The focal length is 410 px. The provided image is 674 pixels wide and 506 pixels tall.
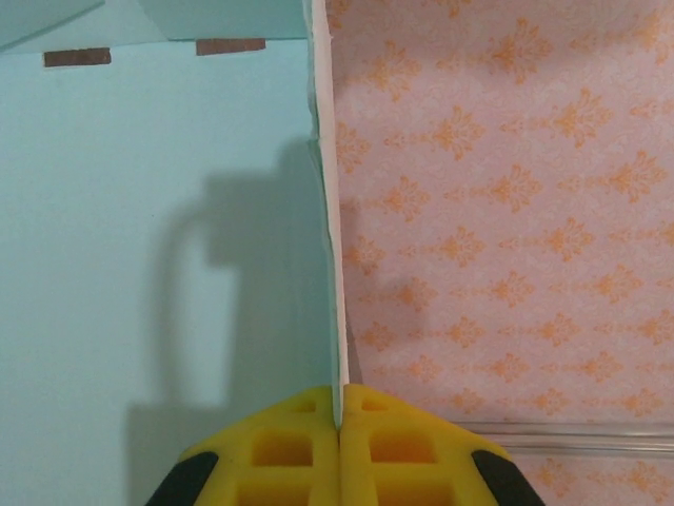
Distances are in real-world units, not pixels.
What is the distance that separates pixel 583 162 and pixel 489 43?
0.164 meters

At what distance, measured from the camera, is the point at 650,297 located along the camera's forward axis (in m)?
0.508

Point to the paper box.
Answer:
(159, 264)

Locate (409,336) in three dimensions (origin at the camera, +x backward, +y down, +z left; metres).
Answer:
(-0.601, 0.127, -0.099)

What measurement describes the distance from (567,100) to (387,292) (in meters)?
0.308

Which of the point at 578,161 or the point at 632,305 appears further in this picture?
the point at 632,305

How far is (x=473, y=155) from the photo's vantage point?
0.453m

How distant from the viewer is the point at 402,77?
0.422 m

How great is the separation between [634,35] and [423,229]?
27.4 cm

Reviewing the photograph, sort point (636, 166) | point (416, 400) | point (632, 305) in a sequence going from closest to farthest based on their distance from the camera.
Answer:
point (636, 166) < point (632, 305) < point (416, 400)

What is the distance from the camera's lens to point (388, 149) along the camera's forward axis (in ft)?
1.518

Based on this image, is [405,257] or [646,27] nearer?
[646,27]

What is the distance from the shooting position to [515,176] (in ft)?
1.501

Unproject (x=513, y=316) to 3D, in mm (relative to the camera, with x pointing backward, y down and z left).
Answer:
(-556, 91, -233)

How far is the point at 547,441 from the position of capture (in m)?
0.626

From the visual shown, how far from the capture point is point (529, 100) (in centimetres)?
41.5

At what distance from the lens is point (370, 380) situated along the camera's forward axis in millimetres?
661

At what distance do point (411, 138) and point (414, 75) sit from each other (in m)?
0.065
